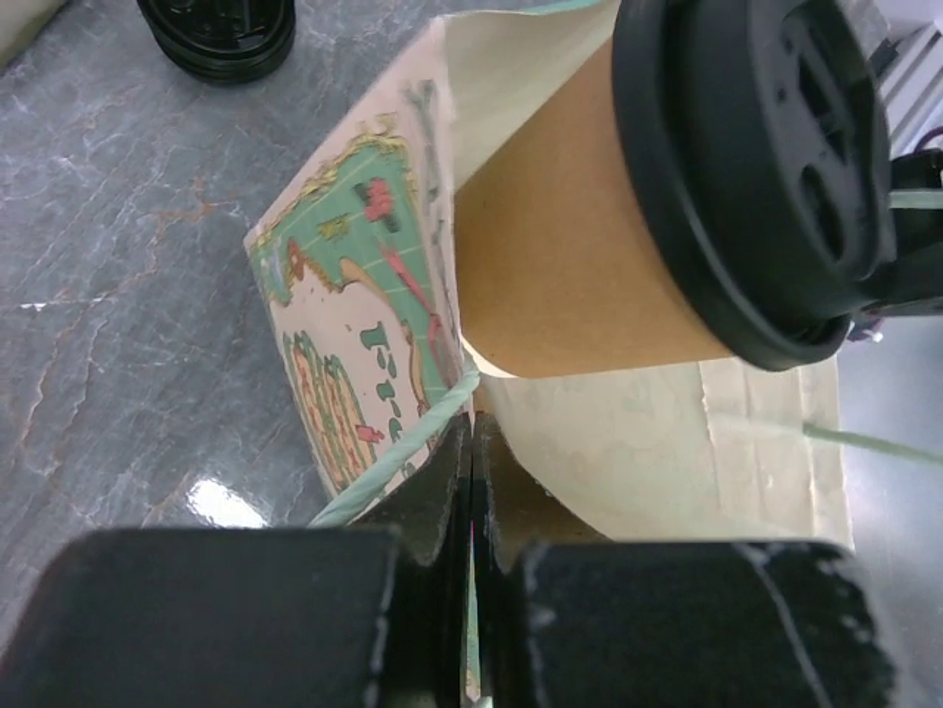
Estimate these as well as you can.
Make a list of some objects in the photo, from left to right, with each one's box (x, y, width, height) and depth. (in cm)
- black plastic cup lid: [139, 0, 157, 83], 35.2 cm
- black plastic cup lid: [613, 0, 283, 370], 9.3 cm

